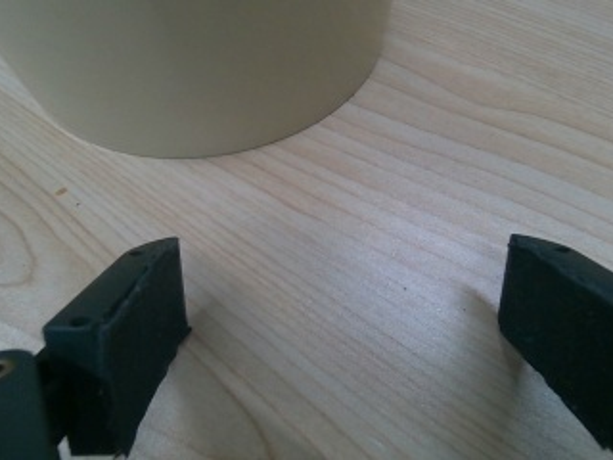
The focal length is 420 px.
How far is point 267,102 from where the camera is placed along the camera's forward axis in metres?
0.115

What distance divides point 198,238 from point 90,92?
4.7cm

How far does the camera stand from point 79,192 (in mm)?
122

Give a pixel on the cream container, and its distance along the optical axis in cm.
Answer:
(179, 66), 9.8 cm

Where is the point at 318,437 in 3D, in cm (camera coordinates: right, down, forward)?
(0.3, 4.5, 9.0)

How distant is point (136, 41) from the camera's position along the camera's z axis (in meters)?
0.091

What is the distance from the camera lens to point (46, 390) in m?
0.053

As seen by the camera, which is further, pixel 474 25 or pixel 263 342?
pixel 474 25

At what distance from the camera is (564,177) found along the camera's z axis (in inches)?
4.87

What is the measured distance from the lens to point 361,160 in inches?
4.99

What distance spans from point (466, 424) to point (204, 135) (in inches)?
3.89

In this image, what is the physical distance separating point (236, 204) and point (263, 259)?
0.019 m

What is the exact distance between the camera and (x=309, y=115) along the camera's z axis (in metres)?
0.129

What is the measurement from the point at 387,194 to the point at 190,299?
6.2cm

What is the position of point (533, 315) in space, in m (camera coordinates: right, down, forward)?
(0.044, 0.016, 0.080)

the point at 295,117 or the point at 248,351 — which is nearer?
the point at 248,351

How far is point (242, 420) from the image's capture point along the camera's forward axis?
0.301 ft
